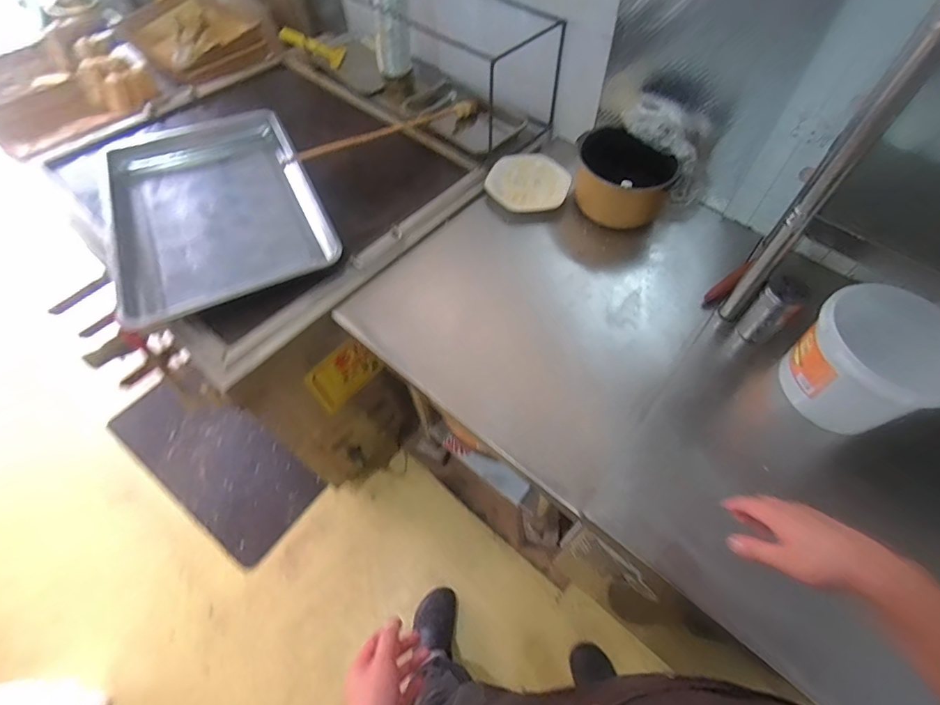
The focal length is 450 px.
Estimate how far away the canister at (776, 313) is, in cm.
82.3
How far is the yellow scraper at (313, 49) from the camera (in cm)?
124.2
